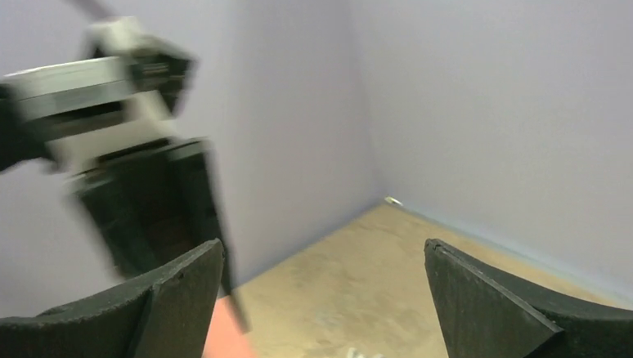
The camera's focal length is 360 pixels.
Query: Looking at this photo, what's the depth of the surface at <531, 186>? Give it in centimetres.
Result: I'd estimate 60.5 centimetres.
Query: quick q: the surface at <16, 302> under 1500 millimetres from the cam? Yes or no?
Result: Yes
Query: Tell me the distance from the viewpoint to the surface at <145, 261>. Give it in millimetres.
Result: The depth is 220 millimetres.
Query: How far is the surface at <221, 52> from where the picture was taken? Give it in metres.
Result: Somewhere near 0.710 metres.
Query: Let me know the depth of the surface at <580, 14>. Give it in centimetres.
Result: 44.4 centimetres, roughly.
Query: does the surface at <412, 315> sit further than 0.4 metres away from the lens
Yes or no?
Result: Yes
